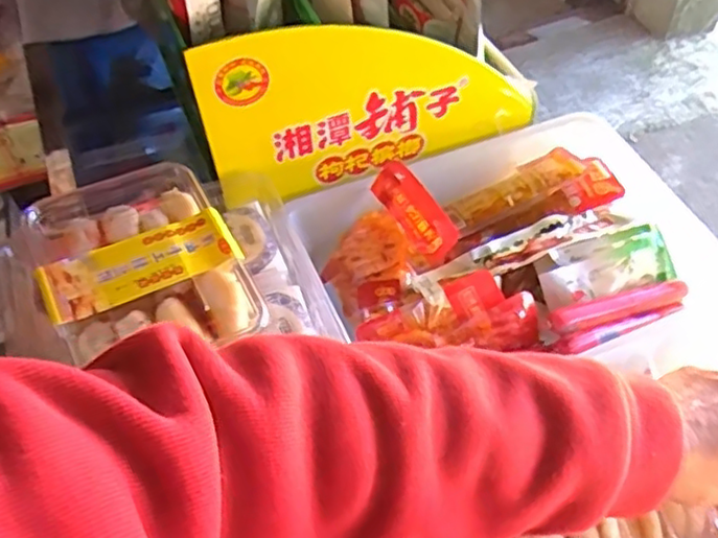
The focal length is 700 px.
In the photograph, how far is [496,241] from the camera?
0.59 metres

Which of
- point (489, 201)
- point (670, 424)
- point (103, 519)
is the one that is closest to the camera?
point (103, 519)

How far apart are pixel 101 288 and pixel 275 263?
0.13 meters

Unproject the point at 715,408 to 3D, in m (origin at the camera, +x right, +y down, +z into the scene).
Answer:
(0.195, 0.076, 0.368)

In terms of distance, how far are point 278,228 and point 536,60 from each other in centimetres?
237.3

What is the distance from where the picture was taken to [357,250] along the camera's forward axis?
0.61 metres

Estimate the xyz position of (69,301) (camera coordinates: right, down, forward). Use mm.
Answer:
(-175, 20, 446)

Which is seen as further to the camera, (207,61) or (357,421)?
(207,61)

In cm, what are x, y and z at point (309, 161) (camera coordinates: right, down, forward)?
(-4.1, -9.2, 60.7)

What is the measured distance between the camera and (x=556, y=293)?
55.9cm

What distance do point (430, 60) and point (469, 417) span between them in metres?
0.37

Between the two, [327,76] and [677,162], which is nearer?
[327,76]

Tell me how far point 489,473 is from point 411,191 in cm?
33.3

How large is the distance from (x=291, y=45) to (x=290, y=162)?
0.11 meters

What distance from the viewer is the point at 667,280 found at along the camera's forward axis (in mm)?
587

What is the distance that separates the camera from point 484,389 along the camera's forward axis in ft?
1.03

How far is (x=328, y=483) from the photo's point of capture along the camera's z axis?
0.28 metres

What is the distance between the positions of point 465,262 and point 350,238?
10.5 cm

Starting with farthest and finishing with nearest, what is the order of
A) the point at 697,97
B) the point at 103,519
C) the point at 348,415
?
1. the point at 697,97
2. the point at 348,415
3. the point at 103,519

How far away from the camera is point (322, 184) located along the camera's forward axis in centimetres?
62.9

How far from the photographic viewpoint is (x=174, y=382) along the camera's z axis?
0.825ft

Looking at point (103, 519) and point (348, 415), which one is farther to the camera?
point (348, 415)

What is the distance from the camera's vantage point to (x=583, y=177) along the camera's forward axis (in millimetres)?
639
